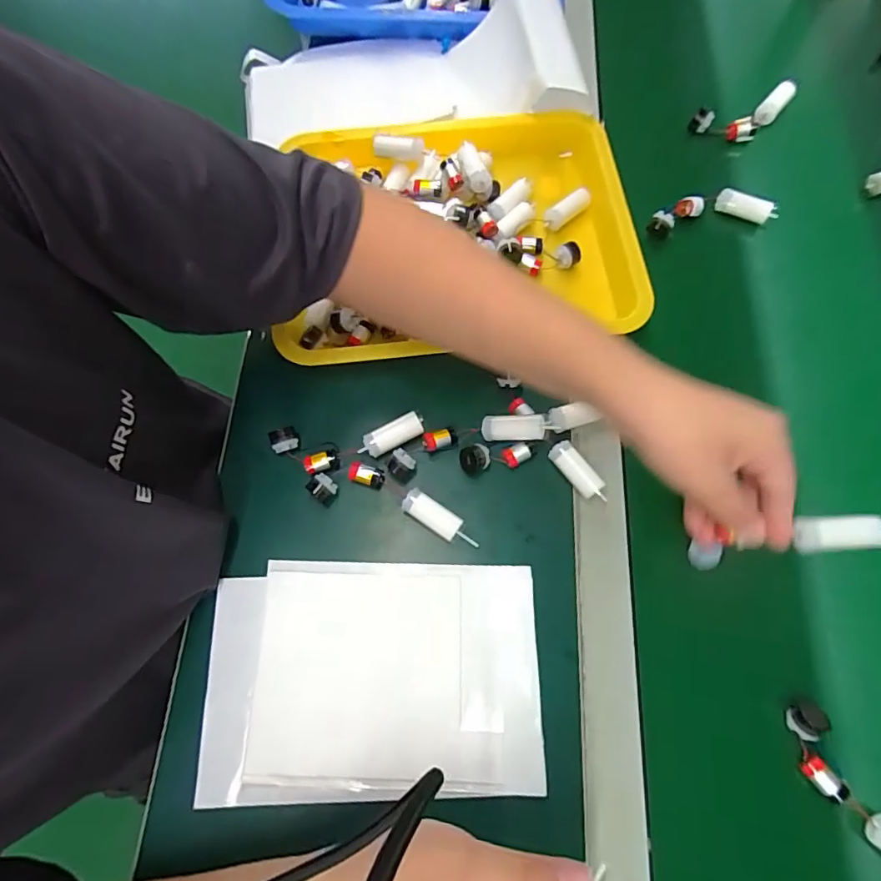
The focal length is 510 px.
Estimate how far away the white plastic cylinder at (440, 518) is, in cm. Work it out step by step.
Opposite edges: (404, 497), (478, 547)
Physical size ≈ 6.9 cm
Size in the image = √((478 - 404)² + (547 - 497)²) = 89 px
Distance from the camera = focal length · physical size / size in the image = 510 · 6.9 / 89 = 39.5 cm
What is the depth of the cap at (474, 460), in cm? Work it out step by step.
Opposite edges: (475, 443), (475, 477)
Physical size ≈ 2.7 cm
Size in the image = 477 - 443 = 34 px
Distance from the camera = focal length · physical size / size in the image = 510 · 2.7 / 34 = 40.5 cm
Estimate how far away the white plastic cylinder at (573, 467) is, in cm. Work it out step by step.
Opposite edges: (556, 443), (604, 501)
Physical size ≈ 6.0 cm
Size in the image = √((604 - 556)² + (501 - 443)²) = 75 px
Distance from the camera = focal length · physical size / size in the image = 510 · 6.0 / 75 = 40.8 cm
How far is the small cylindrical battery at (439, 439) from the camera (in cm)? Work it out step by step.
Opposite edges: (422, 445), (457, 437)
Physical size ≈ 3.0 cm
Size in the image = √((457 - 422)² + (445 - 437)²) = 36 px
Distance from the camera = focal length · physical size / size in the image = 510 · 3.0 / 36 = 42.5 cm
